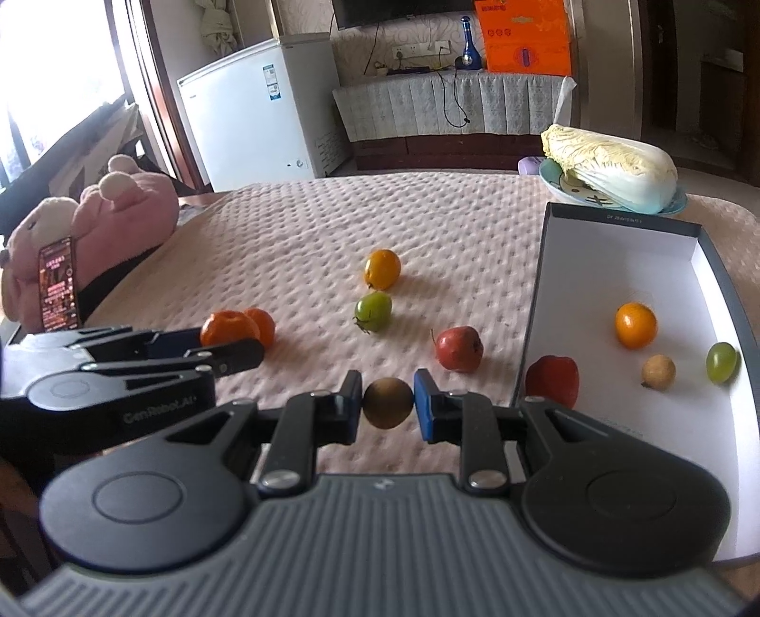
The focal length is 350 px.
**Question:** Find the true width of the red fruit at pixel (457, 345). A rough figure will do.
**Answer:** 3 cm

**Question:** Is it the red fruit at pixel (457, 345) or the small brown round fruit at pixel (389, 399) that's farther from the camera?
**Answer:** the red fruit

